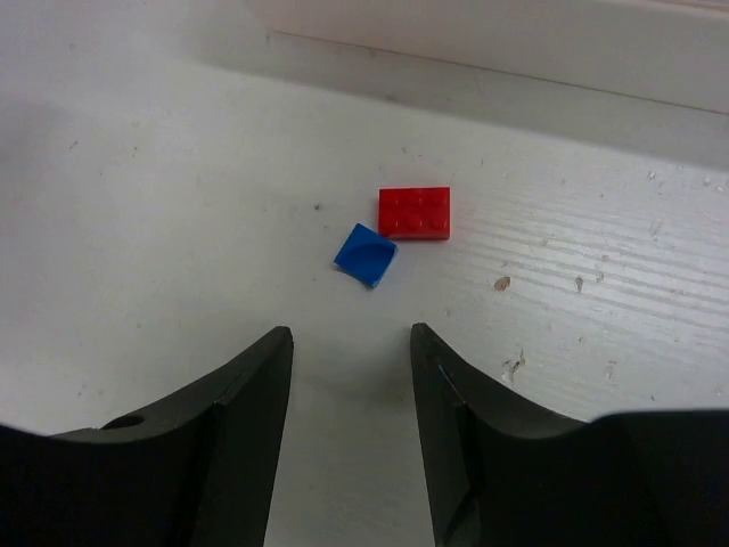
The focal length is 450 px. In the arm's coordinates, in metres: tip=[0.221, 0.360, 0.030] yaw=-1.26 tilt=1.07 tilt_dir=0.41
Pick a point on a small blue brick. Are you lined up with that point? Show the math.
Small blue brick: at (366, 255)
Where the gripper would land if lowered vertically: (355, 336)
Error right in the image ≈ 0.005 m
Error up in the image ≈ 0.027 m
Image right, in the arm's axes = (cos(yaw), sin(yaw)) = (cos(-1.26), sin(-1.26)) = (0.306, -0.952)
Image up, in the arm's axes = (-sin(yaw), cos(yaw)) = (0.952, 0.306)
Move = error right × image right + error up × image up = 0.005 × (0.306, -0.952) + 0.027 × (0.952, 0.306) = (0.027, 0.004) m
Goal = tip + move = (0.221, 0.360) + (0.027, 0.004) = (0.248, 0.364) m
Length of the move = √(0.027² + 0.004²) = 0.027 m
Lined up (within 0.02 m)? 0.027 ≥ 0.02, so no
